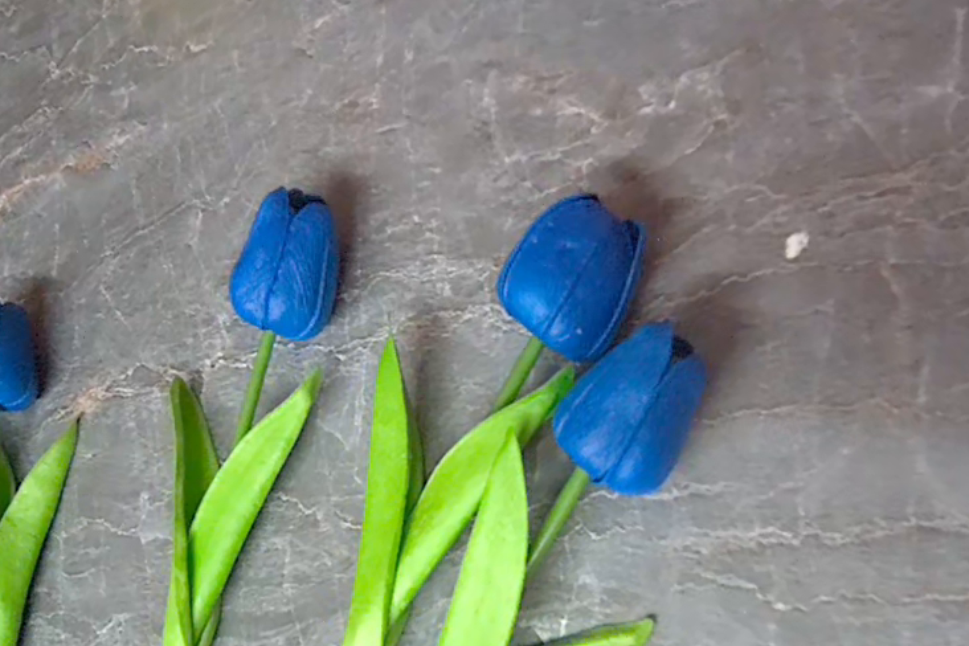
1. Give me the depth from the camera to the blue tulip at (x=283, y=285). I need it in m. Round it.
0.29m
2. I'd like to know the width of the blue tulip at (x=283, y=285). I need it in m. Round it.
0.03m
